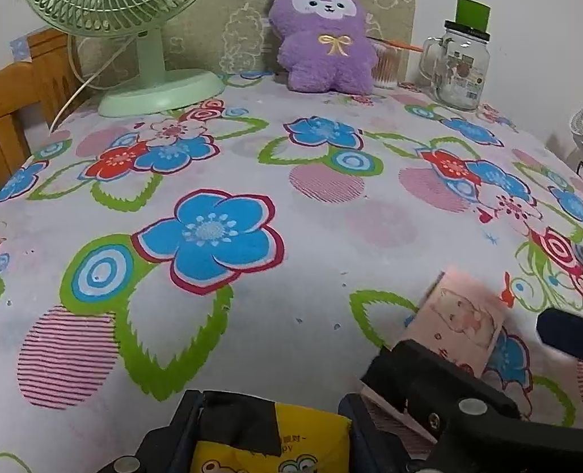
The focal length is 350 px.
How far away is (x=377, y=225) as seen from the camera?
0.696ft

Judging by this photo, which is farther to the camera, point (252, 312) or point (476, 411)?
point (252, 312)

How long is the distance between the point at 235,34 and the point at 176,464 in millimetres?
584

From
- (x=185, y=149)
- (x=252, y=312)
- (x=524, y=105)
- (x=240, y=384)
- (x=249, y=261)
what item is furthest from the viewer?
(x=524, y=105)

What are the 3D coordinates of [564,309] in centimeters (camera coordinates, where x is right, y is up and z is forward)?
(17.4, -3.4, 16.8)

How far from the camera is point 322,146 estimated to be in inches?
11.84

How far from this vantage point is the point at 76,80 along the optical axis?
45.2 centimetres

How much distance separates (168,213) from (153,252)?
0.038 m

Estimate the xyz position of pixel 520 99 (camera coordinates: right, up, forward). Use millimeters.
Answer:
(515, 341, 628)

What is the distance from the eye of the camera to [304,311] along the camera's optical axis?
0.157m

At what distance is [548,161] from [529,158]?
0.047 m

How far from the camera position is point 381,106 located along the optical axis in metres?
0.421

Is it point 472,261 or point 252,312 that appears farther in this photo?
point 472,261

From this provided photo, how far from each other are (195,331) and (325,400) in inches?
2.51

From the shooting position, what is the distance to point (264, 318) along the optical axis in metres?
0.152

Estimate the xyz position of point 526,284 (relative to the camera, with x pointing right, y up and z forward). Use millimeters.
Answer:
(148, -22, 183)

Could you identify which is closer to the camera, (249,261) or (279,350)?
(279,350)

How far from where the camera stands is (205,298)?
159 mm

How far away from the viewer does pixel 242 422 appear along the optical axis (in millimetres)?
88

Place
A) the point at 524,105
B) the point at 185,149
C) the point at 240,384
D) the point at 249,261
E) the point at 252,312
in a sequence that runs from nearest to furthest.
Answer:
the point at 240,384
the point at 252,312
the point at 249,261
the point at 185,149
the point at 524,105

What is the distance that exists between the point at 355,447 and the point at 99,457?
3.71 inches

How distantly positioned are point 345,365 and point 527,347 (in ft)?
0.340

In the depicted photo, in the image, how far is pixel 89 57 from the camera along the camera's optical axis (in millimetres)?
454
